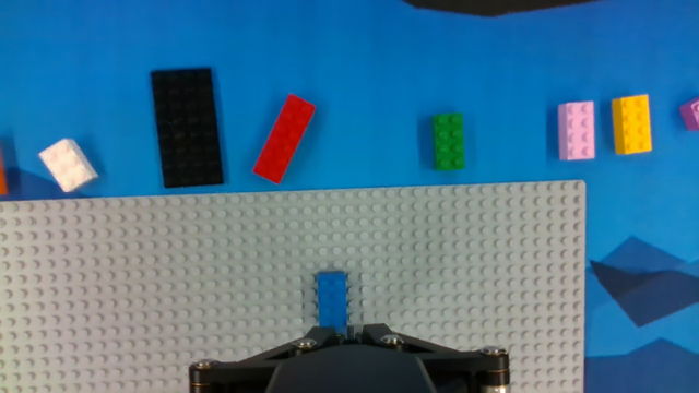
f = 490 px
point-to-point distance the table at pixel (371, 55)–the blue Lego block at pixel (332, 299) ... 6 inches.
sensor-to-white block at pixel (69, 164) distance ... 10 inches.
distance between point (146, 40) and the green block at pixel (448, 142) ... 7 inches.
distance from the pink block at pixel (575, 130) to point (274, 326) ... 8 inches.
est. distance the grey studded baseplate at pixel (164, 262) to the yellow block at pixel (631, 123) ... 11 inches.
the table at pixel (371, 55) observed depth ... 11 inches.
